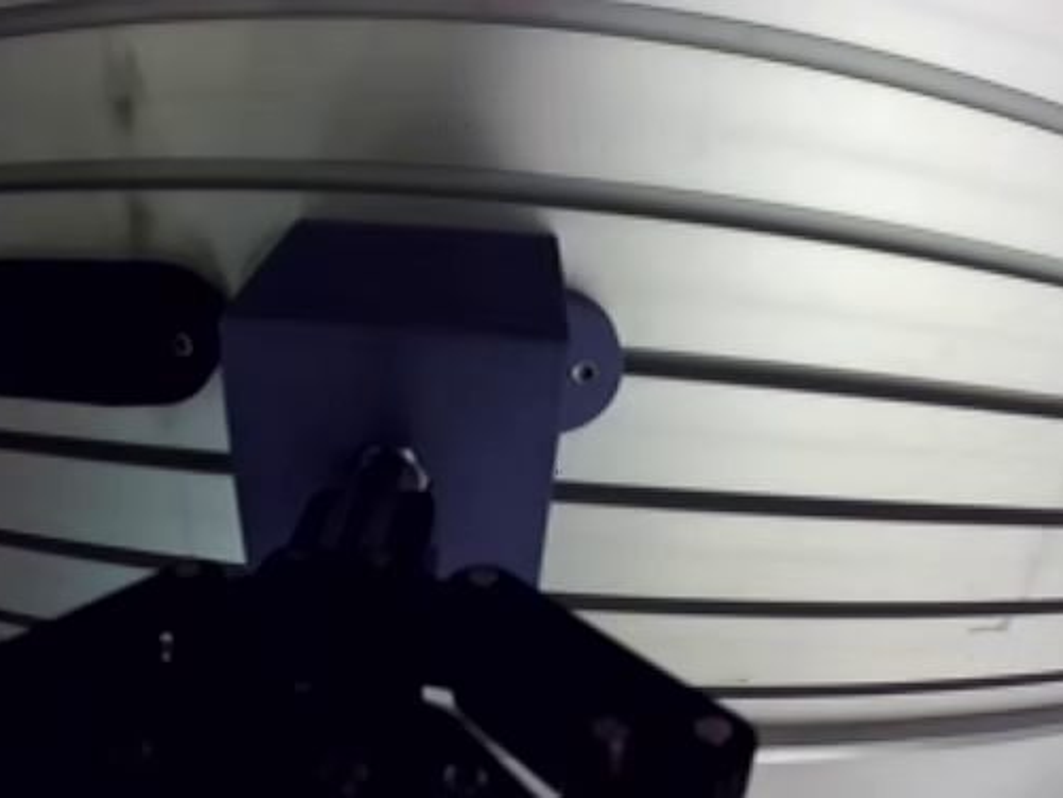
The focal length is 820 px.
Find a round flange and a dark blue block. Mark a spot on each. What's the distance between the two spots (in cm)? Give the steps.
Round flange: at (595, 347), depth ≈ 23.0 cm
Dark blue block: at (395, 323), depth ≈ 16.7 cm
Gap across the image ≈ 4.7 cm
Depth gap = 23.0 - 16.7 = 6.3 cm
Distance = √(gap across the image² + depth gap²) = √(4.7² + 6.3²) = 7.9 cm
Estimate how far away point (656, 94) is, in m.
0.203
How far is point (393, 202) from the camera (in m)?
0.219
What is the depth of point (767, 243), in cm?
22.4
